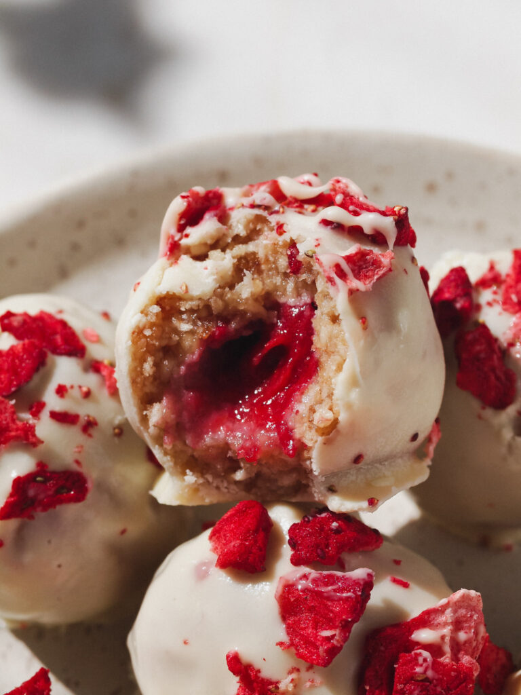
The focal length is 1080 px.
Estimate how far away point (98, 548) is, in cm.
14.3
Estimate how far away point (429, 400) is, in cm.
13.3
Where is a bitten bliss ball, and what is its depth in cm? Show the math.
Pixel: (283, 347)
Edges: (253, 185), (309, 499)
Span in the image = sqrt((309 - 253)**2 + (499 - 185)**2) = 319 px
Real span ~ 3.8 cm
Distance = focal length * real span / span in the image = 1080 * 3.8 / 319 = 12.9 cm
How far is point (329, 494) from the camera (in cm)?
13.1
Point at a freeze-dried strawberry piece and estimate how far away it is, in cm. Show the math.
Pixel: (321, 610)
Edges: (294, 648), (357, 569)
Span in the image = sqrt((357 - 294)**2 + (648 - 569)**2) = 101 px
Real span ~ 1.2 cm
Distance = focal length * real span / span in the image = 1080 * 1.2 / 101 = 12.8 cm
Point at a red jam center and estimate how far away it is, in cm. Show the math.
Pixel: (248, 384)
Edges: (198, 446), (312, 305)
Span in the image = sqrt((312 - 198)**2 + (446 - 305)**2) = 181 px
Real span ~ 2.2 cm
Distance = focal length * real span / span in the image = 1080 * 2.2 / 181 = 13.1 cm
